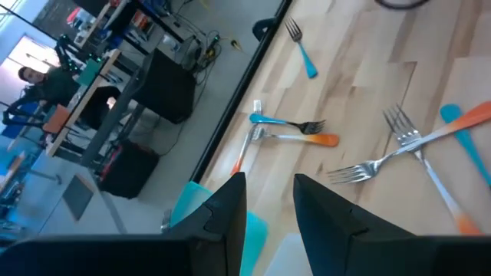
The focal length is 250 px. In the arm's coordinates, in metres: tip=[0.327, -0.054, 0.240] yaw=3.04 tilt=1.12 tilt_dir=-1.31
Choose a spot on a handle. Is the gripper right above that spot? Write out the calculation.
Handle: pixel (450, 112)
Spot straight below the gripper: (393, 268)
Gap right in the picture: about 0.120 m
Gap up in the picture: about 0.160 m
Picture right, in the arm's axes = (cos(yaw), sin(yaw)) = (cos(3.04), sin(3.04)) = (-0.995, 0.101)
Picture up, in the arm's axes = (-sin(yaw), cos(yaw)) = (-0.101, -0.995)
Move = gap right * picture right + gap up * picture up = 0.120 * (-0.995, 0.101) + 0.160 * (-0.101, -0.995) = (-0.136, -0.147) m
Goal = tip + move = (0.327, -0.054) + (-0.136, -0.147) = (0.191, -0.201) m
Distance to move = sqrt((-0.136)^2 + (-0.147)^2) = 0.200 m
Lined up (within 0.02 m)? 0.200 >= 0.02, so no
